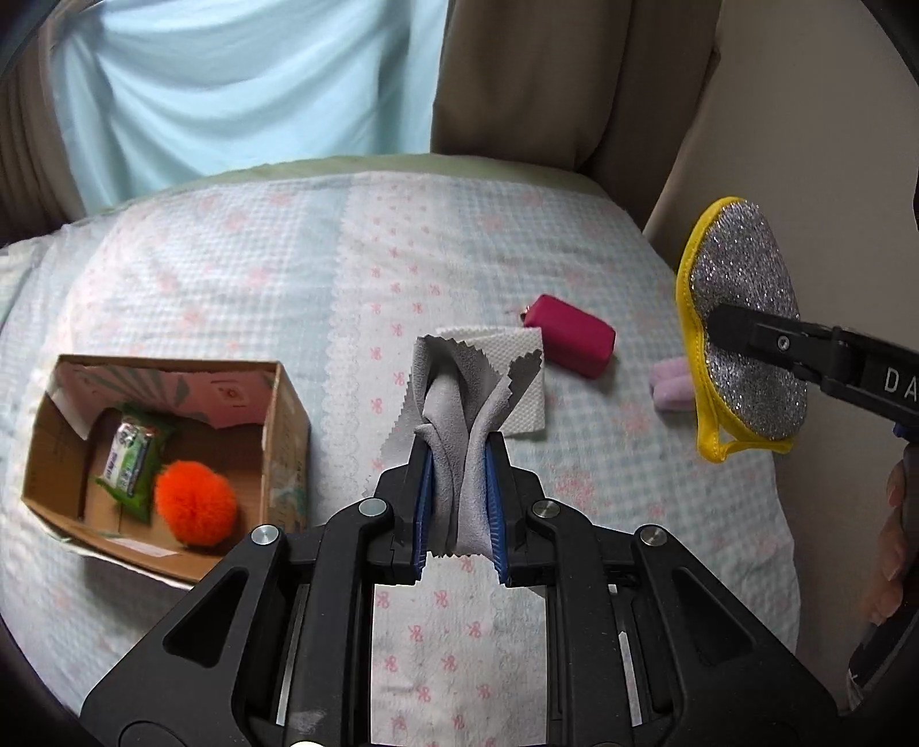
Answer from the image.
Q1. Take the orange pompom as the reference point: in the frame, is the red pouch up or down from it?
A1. up

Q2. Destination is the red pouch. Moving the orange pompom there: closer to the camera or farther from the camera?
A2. farther

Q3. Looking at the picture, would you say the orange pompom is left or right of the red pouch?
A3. left

